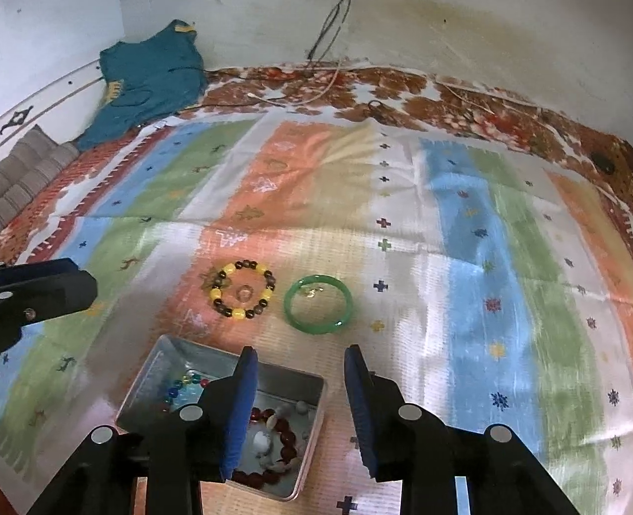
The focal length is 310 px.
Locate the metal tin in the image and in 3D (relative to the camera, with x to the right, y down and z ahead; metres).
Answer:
(148,361), at (-0.134, 0.080, 0.206)

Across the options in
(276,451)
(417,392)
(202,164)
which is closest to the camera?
(276,451)

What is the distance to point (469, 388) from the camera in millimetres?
249

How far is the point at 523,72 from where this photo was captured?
2.253 feet

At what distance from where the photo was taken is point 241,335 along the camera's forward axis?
29.7 cm

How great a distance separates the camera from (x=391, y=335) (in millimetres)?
288

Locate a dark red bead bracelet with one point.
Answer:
(280, 448)

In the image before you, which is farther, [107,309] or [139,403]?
[107,309]

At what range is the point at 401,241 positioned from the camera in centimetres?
36.6

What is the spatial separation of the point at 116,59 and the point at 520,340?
139.6 centimetres

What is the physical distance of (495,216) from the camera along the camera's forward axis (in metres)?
0.427

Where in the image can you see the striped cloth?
[480,266]

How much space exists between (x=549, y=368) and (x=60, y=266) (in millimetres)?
437

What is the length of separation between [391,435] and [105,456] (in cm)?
7.2

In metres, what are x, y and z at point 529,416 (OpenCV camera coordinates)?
(0.217, 0.152, 0.220)

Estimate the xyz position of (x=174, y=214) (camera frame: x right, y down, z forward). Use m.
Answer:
(-0.215, -0.069, 0.427)

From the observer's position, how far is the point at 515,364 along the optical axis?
26.3 cm

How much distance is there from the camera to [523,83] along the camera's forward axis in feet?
2.343

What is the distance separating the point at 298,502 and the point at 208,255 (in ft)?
0.989

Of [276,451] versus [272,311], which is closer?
[276,451]
